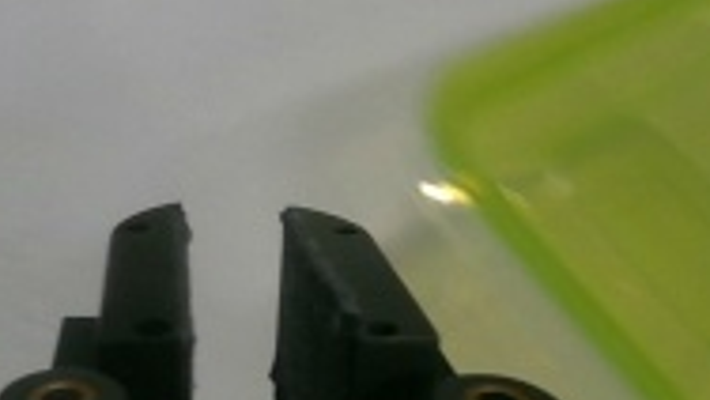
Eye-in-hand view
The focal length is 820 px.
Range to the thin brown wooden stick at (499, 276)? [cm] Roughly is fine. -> I don't see a thin brown wooden stick.
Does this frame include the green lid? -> yes
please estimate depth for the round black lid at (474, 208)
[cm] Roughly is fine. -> I can't tell, because I don't see any round black lid.
